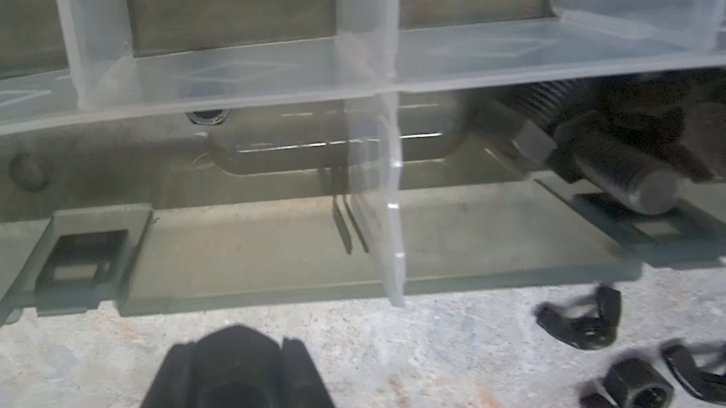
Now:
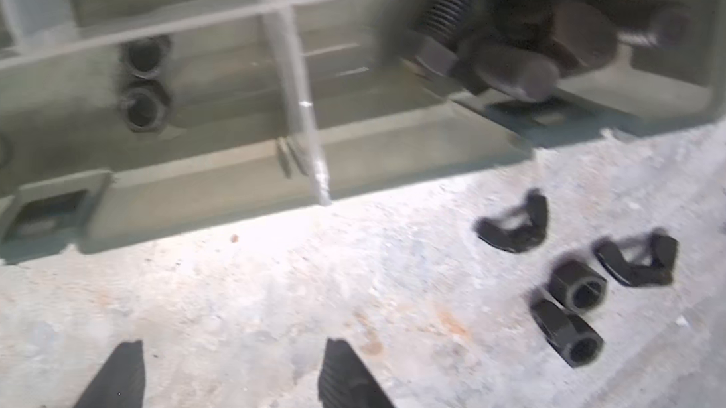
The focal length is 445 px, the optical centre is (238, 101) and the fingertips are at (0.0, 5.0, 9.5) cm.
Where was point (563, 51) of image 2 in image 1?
[693, 159]
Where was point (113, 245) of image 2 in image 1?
[151, 306]
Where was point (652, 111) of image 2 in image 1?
out of view
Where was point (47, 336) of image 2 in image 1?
[66, 361]
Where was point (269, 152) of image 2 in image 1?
[324, 210]
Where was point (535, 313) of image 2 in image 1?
[585, 407]
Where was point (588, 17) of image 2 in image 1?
[725, 123]
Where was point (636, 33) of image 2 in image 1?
out of view
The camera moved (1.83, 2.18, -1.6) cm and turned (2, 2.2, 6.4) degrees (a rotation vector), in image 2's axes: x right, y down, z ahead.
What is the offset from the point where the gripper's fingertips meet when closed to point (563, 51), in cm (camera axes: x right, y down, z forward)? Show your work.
Same point in image 1: (693, 159)
Lens distortion: small
Without the rotation = (693, 159) rotated by (-2, -2.2, -6.4) degrees = (665, 124)
Disparity in x = 665 - 563 = 102 px
Pixels from centre = 665 - 238 = 427 px
Depth = (focal length * move right - pixels from centre * move ahead) / disparity = (445 * 1.83 - 427 * (-1.6)) / 102 = (814.35 - (-683.2)) / 102 = 1497.55 / 102 = 14.7 cm
Right of the camera = (x - centre x) * depth / focal length = (563 - 238) * 14.7 / 445 = 10.7 cm
Down from the camera = (y - centre y) * depth / focal length = (51 - 101) * 14.7 / 445 = -1.7 cm
From the fingertips = (right, down, depth) - fingertips = (10.7, -1.7, 14.7) - (0.0, 5.0, 9.5) = (10.7, -6.7, 5.2) cm
Between the fingers? no
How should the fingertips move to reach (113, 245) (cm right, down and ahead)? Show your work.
Same point in image 1: (151, 306)
Lens distortion: small
Without the rotation = (151, 306) rotated by (-2, -2.2, -6.4) degrees = (156, 336)
Disparity in y = 336 - 245 = 91 px
Pixels from centre = 336 - 101 = 235 px
Depth = (focal length * move down - pixels from centre * move ahead) / disparity = (445 * 2.18 - 235 * (-1.6)) / 91 = (970.1 - (-376)) / 91 = 1346.1 / 91 = 14.8 cm
Right of the camera ≈ -4.1 cm
Down from the camera ≈ 4.5 cm
From the fingertips = (right, down, depth) - fingertips = (-4.1, 4.5, 14.8) - (0.0, 5.0, 9.5) = (-4.1, -0.5, 5.3) cm
Between the fingers? no
